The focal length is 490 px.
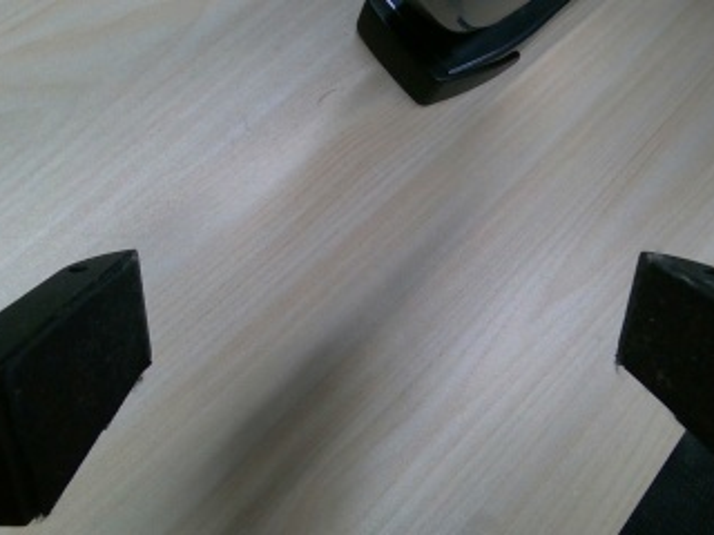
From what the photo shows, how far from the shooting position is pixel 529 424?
164mm

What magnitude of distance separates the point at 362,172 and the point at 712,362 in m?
0.124

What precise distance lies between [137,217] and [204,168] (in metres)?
0.027

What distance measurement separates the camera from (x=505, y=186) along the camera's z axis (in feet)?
0.608

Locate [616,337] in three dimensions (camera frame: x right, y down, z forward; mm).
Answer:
(95, 26, 178)

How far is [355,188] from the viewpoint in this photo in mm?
173

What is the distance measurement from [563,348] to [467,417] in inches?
1.75

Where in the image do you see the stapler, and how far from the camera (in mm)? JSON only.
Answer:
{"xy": [451, 43], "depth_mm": 179}

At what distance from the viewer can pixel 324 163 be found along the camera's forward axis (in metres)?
0.173

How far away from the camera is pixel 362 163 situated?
176mm

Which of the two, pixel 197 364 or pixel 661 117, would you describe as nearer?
pixel 197 364

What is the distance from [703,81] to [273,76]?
0.193 meters

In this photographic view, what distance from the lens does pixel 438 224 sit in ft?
0.577

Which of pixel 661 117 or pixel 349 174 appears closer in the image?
pixel 349 174

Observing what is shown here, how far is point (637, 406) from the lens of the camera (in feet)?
0.568

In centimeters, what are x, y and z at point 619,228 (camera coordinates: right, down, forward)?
(10.3, -1.5, 19.1)

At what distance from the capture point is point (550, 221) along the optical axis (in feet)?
0.607
